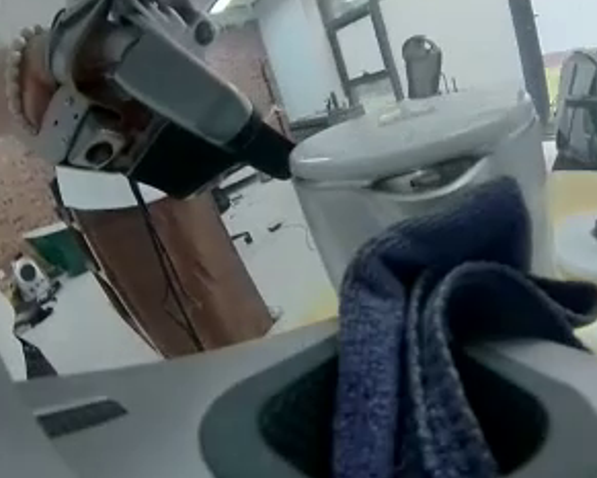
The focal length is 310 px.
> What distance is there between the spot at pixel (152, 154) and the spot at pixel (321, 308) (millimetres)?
About 298 millimetres
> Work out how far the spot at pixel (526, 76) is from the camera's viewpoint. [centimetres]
About 189.3 centimetres
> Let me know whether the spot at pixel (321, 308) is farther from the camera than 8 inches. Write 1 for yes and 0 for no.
1
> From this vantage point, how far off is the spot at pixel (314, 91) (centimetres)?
About 399.7 centimetres
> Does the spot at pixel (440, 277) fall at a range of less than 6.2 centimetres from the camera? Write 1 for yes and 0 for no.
0
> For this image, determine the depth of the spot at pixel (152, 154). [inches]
About 7.9 inches
